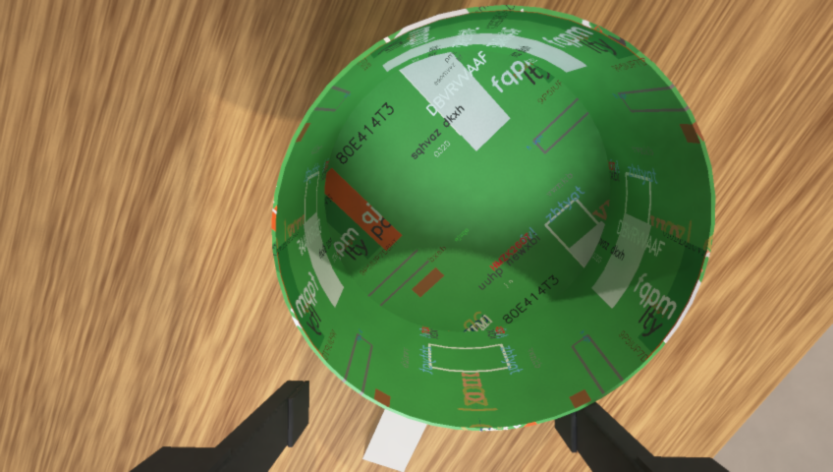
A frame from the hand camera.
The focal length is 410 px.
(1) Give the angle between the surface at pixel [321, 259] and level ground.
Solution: 89°
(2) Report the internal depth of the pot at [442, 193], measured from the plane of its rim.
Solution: 61 mm
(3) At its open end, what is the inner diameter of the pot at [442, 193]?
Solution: 122 mm
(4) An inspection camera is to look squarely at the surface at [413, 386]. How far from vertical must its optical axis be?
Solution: 90°
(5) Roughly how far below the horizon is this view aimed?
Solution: 73°
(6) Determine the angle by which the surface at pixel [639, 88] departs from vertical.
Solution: 0°
